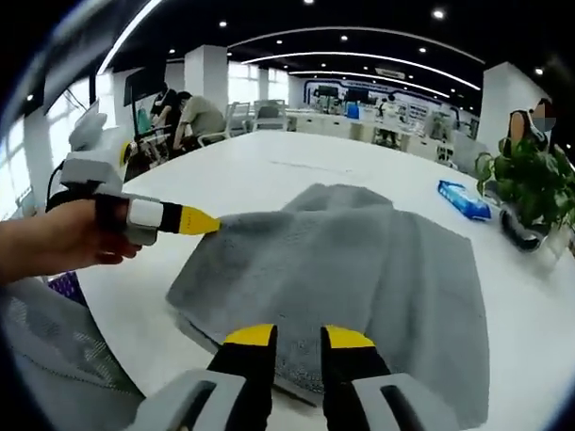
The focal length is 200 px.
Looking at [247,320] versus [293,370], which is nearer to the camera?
[293,370]

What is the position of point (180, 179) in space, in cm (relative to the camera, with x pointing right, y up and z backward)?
(-29.9, 10.7, -49.6)

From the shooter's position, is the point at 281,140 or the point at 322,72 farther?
the point at 322,72

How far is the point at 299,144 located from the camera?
0.816 metres

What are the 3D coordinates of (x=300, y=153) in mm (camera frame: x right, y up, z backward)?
(43, 218, -677)

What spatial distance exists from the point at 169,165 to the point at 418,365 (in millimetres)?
843

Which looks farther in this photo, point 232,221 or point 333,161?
point 333,161

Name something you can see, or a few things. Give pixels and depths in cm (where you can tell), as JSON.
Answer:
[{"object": "blue pack", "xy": [459, 199], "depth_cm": 37.5}, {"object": "green plant", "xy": [532, 195]}, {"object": "grey towel", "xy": [362, 276]}]

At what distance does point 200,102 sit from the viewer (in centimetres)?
169.1

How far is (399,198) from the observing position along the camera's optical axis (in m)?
0.401

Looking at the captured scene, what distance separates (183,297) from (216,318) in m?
0.043

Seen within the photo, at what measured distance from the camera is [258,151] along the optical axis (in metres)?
0.714

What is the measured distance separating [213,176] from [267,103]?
2.544m

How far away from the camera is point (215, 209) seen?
34.5cm

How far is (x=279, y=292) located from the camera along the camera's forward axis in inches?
6.10

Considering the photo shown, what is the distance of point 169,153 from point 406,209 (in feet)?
7.738

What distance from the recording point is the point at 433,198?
1.372ft

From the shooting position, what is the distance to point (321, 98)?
4631 millimetres
